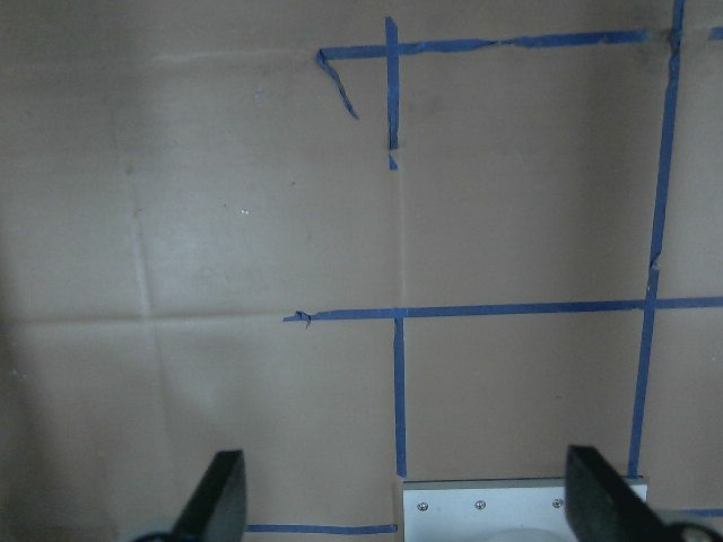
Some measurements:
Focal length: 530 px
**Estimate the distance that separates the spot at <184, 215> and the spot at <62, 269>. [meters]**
0.137 m.

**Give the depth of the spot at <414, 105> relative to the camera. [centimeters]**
46.2 cm.

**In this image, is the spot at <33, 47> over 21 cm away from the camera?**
Yes.

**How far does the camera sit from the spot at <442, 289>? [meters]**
0.506 m.

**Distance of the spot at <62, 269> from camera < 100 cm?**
Yes.

